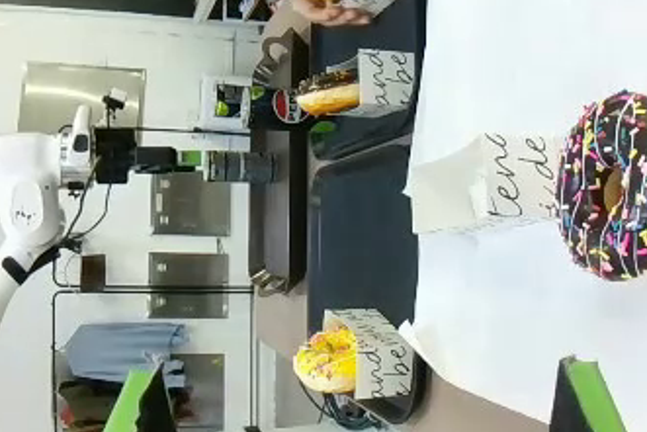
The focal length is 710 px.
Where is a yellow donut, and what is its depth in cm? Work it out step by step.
Position in the image: (325, 362)
Opposite edges: (325, 331), (325, 391)
Apparent size = 391 - 331 = 60 px
Real size: about 5.6 cm
Distance from the camera = focal length * real size / apparent size = 710 * 5.6 / 60 = 66.3 cm
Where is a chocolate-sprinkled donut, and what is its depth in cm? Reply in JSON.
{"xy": [624, 172], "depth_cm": 30.4}
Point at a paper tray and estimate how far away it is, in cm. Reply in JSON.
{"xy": [364, 245], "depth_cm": 70.2}
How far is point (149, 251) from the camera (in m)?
4.016
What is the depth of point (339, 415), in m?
1.101
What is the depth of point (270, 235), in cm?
104.9
